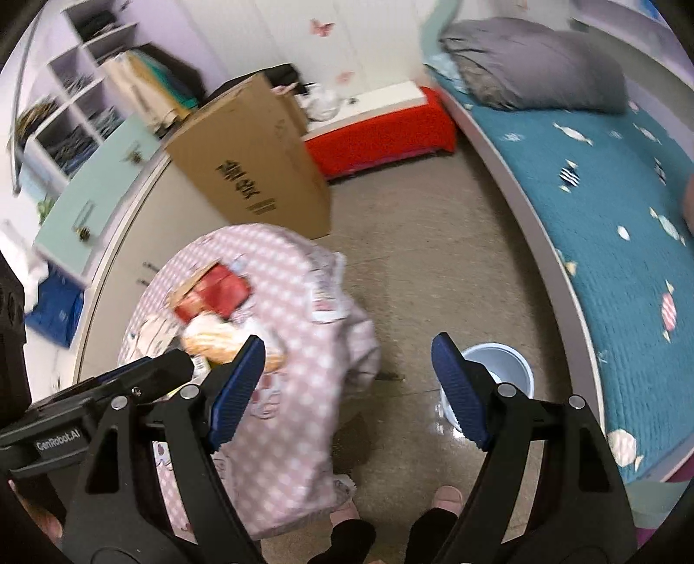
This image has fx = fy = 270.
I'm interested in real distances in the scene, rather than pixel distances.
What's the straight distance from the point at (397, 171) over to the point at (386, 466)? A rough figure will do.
144 cm

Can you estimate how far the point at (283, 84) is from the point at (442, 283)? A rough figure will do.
123 cm

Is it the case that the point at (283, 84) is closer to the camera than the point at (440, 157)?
yes

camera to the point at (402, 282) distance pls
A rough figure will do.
109 cm

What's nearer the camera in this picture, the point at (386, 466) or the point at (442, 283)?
the point at (386, 466)

